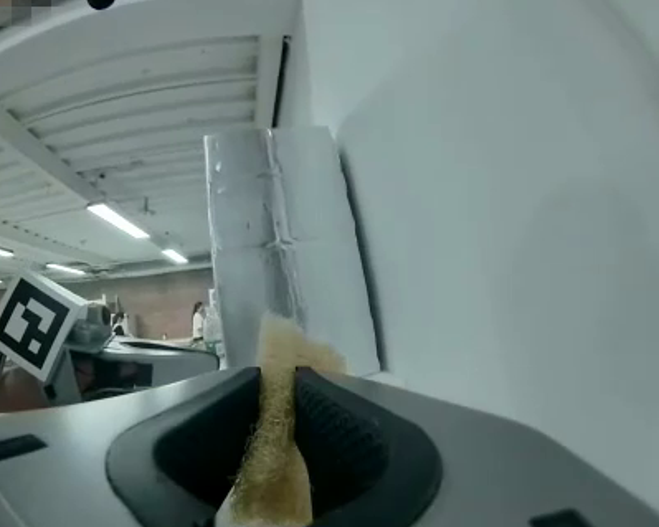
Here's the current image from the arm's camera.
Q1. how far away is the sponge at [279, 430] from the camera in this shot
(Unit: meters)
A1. Roughly 0.097 m

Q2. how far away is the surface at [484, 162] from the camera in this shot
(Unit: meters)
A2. Roughly 0.301 m

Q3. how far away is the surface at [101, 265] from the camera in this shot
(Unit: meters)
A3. Roughly 4.056 m

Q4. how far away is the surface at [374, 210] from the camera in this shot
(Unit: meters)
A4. Roughly 0.582 m

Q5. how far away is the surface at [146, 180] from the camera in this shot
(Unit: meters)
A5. Roughly 2.010 m

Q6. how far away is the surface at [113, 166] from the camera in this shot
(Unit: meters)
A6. Roughly 1.617 m

